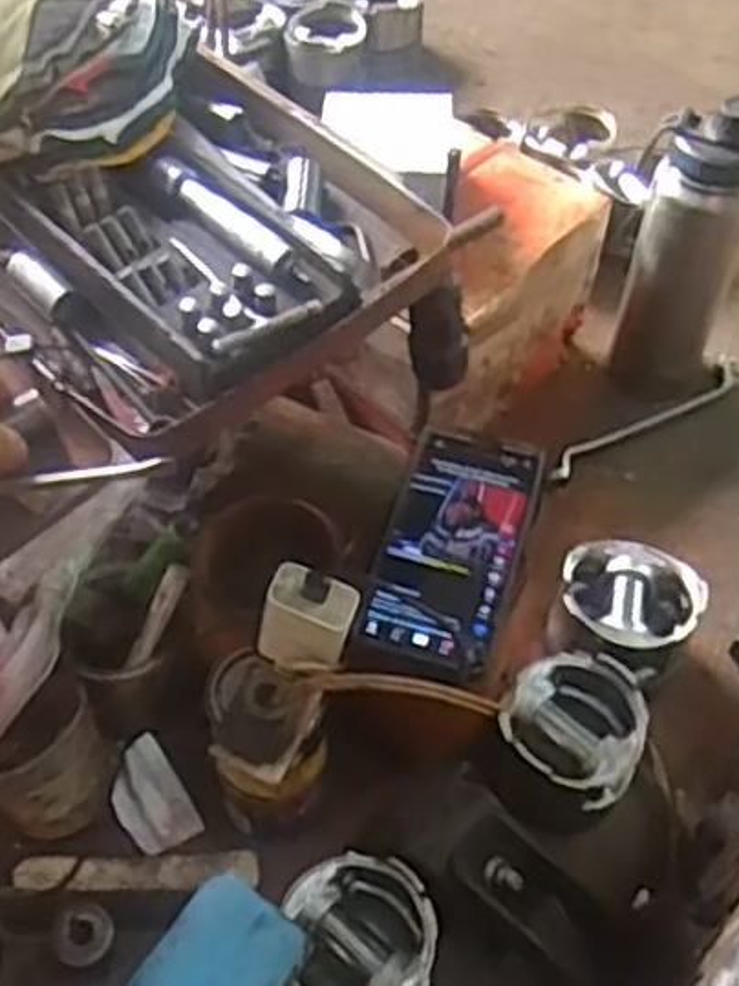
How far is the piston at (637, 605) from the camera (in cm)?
79.9
